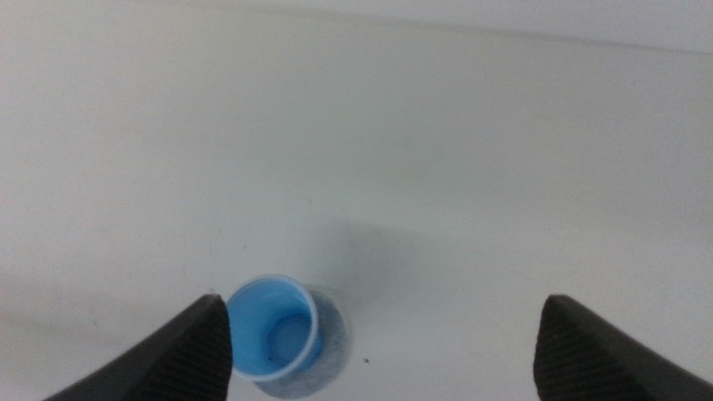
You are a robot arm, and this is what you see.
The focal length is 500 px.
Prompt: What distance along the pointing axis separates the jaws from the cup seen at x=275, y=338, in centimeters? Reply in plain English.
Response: The gripper's remaining advance to be level with the cup seen at x=275, y=338 is 24.6 cm.

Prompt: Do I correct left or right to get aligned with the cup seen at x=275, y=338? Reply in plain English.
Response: Horizontally, the cup seen at x=275, y=338 is offset from the gripper to the left.

